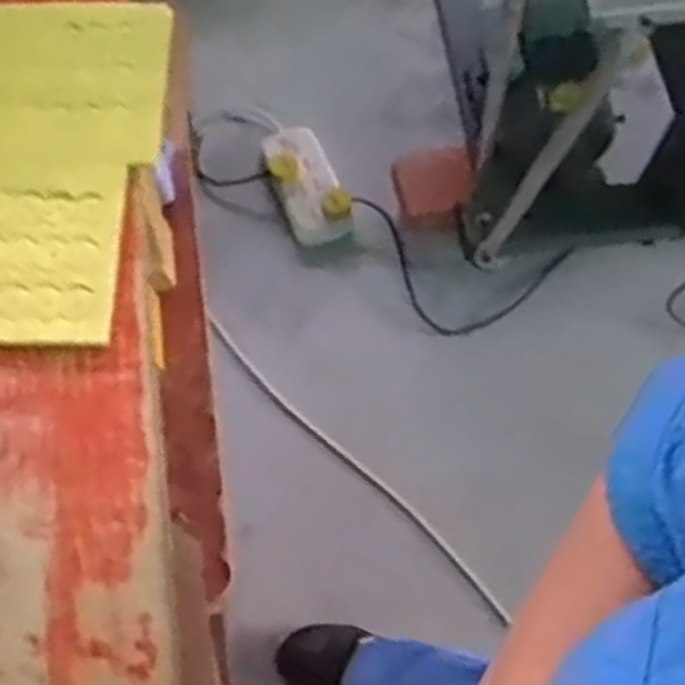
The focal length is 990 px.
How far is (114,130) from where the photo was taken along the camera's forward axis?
60.6 centimetres

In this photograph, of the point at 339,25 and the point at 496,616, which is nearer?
the point at 496,616

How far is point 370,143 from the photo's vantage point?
1.661 meters

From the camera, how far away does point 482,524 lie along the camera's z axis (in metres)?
1.394

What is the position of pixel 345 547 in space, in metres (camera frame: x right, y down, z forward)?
(0.004, 0.284, 1.386)

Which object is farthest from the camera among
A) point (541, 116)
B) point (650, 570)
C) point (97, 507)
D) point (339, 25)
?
point (339, 25)

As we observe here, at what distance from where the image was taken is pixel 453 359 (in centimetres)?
146.6

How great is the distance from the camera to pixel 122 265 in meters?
0.576

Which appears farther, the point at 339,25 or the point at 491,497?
the point at 339,25

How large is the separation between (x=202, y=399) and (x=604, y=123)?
0.745m

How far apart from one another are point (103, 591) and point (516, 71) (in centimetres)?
97.2

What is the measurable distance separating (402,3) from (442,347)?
61.3cm

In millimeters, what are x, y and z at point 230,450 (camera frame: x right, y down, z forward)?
(-164, 157, 1440)

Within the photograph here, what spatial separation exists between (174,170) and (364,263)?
452 mm

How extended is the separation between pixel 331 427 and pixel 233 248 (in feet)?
1.047

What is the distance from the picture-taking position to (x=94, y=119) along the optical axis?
0.608m

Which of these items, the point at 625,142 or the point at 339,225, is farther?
the point at 339,225

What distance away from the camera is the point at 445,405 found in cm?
143.8

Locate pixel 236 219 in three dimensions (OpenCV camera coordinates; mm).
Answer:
(-167, -194, 1550)

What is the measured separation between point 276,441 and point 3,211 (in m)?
0.906

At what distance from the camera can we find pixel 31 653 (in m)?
0.501

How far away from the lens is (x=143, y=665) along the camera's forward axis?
50.0 centimetres

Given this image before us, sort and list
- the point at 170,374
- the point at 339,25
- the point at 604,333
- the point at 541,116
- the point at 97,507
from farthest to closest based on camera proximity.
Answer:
the point at 339,25 > the point at 604,333 > the point at 541,116 > the point at 170,374 > the point at 97,507
